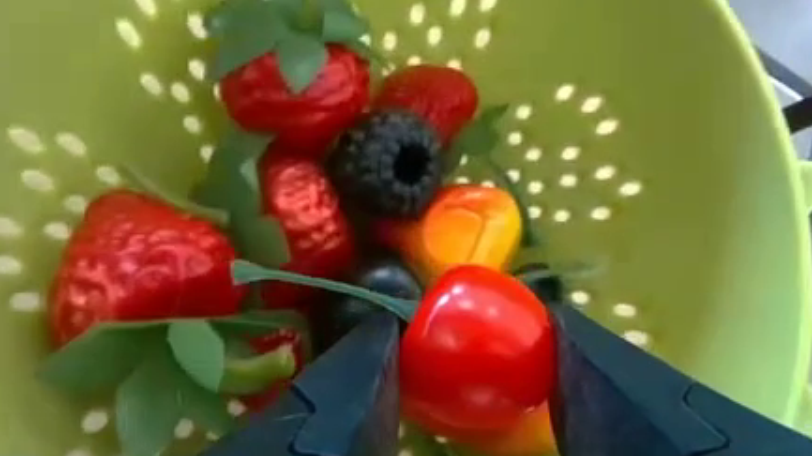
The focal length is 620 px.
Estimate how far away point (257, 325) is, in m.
0.11
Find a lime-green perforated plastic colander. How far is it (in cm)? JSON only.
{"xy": [23, 45], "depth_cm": 9.8}
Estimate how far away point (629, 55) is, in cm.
13.5
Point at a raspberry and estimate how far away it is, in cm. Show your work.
Position in the image: (385, 156)
Edges: (345, 134), (436, 194)
Apparent size = sqrt((436 - 345)^2 + (194 - 134)^2) = 109 px
True size ≈ 2.3 cm
Depth = focal length * true size / apparent size = 620 * 2.3 / 109 = 13.1 cm
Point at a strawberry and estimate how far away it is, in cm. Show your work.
Position in the image: (432, 91)
Edges: (388, 75), (470, 116)
Apparent size = sqrt((470 - 388)^2 + (116 - 75)^2) = 92 px
True size ≈ 2.2 cm
Depth = focal length * true size / apparent size = 620 * 2.2 / 92 = 14.8 cm
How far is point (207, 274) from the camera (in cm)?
11.1
